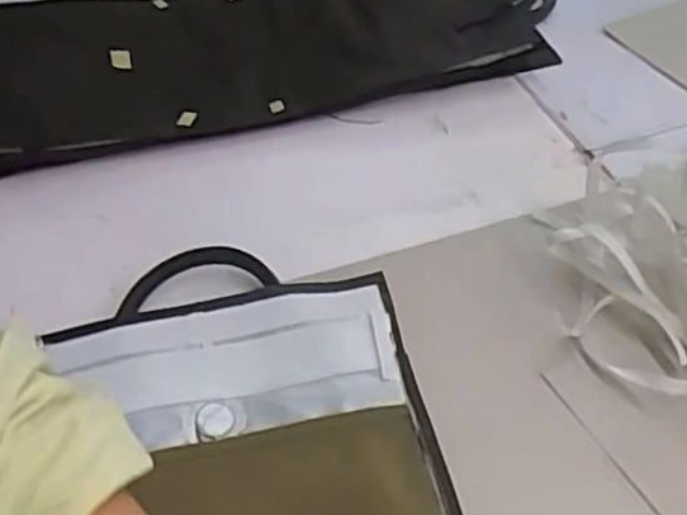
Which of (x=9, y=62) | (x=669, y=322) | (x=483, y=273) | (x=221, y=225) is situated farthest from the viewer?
(x=9, y=62)

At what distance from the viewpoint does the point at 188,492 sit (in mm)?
409

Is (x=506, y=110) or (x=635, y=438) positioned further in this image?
(x=506, y=110)

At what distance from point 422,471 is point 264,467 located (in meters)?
0.082

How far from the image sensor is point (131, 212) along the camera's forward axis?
595 millimetres

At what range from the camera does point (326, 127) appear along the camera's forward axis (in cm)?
64.4

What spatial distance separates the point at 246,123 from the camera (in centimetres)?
64.6

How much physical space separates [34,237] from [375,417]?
0.294 meters

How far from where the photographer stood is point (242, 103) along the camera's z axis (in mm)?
648

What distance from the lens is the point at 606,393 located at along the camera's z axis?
44.7 cm

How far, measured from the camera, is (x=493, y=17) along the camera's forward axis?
2.185ft

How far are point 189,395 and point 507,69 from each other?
39.3cm

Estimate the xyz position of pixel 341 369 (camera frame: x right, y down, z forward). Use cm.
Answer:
(-0.1, 6.4, 46.0)

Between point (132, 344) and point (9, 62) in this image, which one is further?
point (9, 62)

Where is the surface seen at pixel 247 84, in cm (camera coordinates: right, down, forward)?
(-7.8, -14.2, 64.2)

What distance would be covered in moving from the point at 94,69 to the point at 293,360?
38.1cm

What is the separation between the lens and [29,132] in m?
0.612

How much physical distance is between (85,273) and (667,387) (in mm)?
378

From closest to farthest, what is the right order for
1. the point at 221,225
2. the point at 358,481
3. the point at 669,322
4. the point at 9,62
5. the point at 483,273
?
the point at 358,481 < the point at 669,322 < the point at 483,273 < the point at 221,225 < the point at 9,62

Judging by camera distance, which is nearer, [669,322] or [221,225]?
[669,322]

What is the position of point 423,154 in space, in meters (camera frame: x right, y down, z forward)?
(0.061, -0.079, 0.605)

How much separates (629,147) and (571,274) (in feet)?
0.550

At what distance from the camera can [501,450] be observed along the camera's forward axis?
1.437 ft
